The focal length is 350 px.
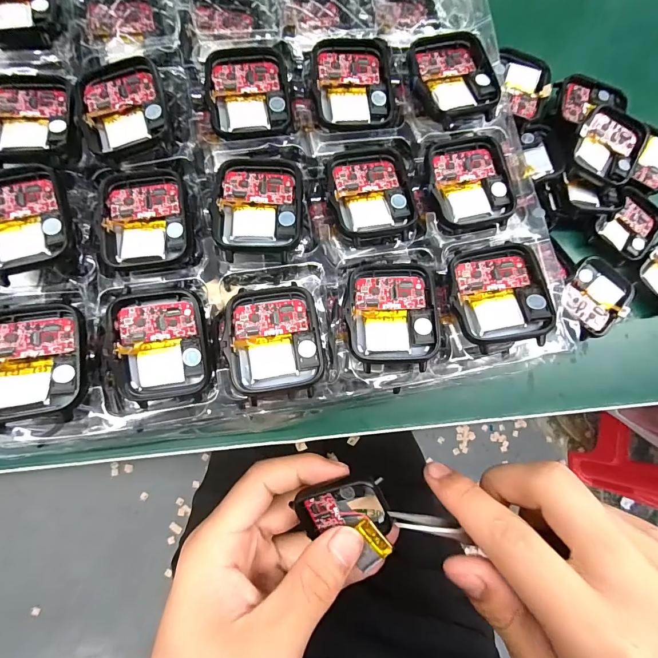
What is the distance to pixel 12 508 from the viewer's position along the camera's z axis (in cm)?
78.6

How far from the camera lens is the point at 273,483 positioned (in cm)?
17.2

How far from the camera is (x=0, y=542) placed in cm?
77.7

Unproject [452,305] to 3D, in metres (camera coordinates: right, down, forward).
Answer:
(0.054, -0.010, 0.152)

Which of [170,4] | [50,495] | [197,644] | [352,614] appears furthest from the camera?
[50,495]

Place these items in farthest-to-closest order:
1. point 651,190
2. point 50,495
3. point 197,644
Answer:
point 50,495, point 651,190, point 197,644

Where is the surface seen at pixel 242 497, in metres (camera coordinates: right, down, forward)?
(-0.041, 0.080, 0.166)

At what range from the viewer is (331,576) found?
0.157 metres

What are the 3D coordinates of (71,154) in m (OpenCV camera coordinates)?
(-0.113, -0.077, 0.154)

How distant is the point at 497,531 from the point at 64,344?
0.189 m

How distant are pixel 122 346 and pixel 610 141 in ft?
0.934

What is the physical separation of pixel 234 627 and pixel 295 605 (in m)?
0.026

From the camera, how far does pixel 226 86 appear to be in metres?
0.163

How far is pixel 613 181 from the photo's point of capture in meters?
0.204

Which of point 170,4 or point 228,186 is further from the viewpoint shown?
point 170,4

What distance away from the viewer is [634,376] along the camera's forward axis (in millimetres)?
217

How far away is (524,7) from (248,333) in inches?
12.23

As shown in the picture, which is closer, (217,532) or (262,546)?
(217,532)

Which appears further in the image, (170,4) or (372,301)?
(170,4)

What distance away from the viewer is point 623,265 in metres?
0.215

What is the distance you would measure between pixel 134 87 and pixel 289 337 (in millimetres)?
132

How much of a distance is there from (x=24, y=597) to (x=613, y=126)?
4.119ft

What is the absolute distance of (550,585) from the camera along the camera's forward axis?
0.417ft
